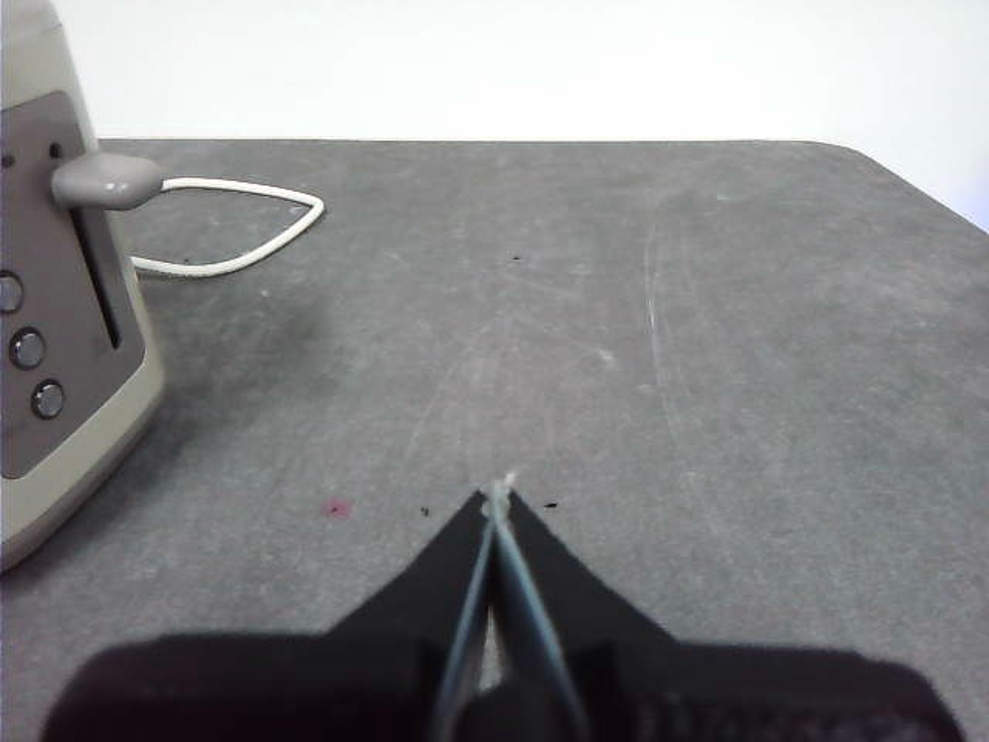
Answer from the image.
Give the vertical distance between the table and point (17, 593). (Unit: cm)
It's 0.0 cm up.

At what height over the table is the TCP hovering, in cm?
The drop is 11.2 cm.

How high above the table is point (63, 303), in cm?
It's 8.8 cm up.

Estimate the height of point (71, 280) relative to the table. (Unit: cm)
It's 9.4 cm up.

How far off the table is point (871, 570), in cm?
It's 0.0 cm up.

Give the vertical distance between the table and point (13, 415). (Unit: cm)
Its height is 6.5 cm.

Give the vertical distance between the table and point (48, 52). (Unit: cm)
It's 16.3 cm up.

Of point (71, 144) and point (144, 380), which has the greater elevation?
Point (71, 144) is higher.

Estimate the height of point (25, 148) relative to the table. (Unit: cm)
It's 13.9 cm up.

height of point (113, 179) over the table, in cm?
It's 12.7 cm up.

